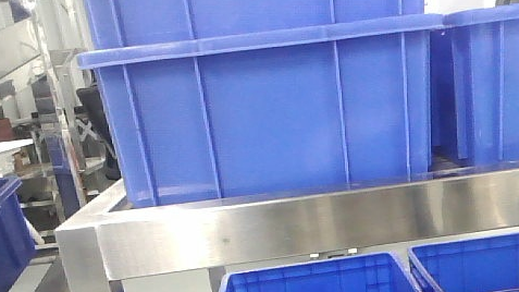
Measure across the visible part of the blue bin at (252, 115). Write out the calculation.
Physical span ≈ 32.1 cm
Opposite edges: (113, 132), (428, 95)
Apparent span = √((428 − 113)² + (132 − 95)²) = 317 px
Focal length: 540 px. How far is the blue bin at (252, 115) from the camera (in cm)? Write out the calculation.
Distance from the camera = focal length × physical span / apparent span = 540 × 32.1 / 317 = 54.7 cm
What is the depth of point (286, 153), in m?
0.555
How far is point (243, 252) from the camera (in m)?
0.525
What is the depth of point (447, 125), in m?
0.624
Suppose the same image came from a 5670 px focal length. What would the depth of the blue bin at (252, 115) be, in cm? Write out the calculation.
Distance from the camera = focal length × physical span / apparent span = 5670 × 32.1 / 317 = 574.2 cm
